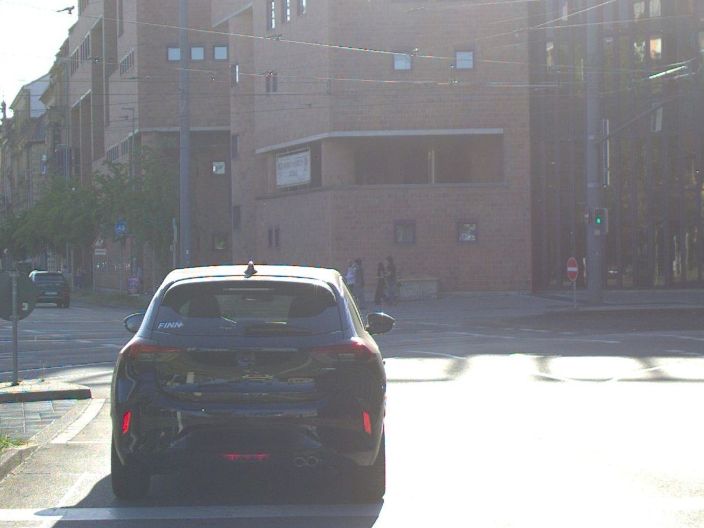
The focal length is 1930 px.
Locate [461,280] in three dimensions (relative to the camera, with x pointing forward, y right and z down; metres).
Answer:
(74.75, 4.24, 0.62)

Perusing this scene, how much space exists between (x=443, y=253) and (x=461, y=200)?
7.03ft

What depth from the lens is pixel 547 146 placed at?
74699mm

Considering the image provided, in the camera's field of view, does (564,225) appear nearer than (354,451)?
No

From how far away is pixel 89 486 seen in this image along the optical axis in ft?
41.5

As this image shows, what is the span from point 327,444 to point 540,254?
63.9 metres

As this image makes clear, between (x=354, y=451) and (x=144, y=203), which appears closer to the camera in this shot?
(x=354, y=451)

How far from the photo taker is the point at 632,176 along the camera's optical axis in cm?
7326

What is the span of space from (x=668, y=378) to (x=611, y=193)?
42.5 metres

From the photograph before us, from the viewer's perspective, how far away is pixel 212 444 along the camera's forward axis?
10.8 metres

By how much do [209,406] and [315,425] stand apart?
62 centimetres

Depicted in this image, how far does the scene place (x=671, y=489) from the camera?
1285 cm

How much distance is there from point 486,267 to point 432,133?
557 cm

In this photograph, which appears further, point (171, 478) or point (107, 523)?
point (171, 478)

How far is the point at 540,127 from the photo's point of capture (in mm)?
74648

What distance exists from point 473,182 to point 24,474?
203ft

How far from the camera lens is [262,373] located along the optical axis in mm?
11319

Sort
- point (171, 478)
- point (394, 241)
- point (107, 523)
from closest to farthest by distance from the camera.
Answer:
point (107, 523) → point (171, 478) → point (394, 241)

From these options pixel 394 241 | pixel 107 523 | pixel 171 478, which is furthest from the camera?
pixel 394 241

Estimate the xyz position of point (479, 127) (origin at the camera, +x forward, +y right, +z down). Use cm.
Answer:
(7470, 493, -523)

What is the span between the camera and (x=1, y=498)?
12.0m

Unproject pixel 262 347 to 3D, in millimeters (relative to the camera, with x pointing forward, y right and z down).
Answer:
(11280, -520, 484)

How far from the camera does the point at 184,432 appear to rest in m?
11.2
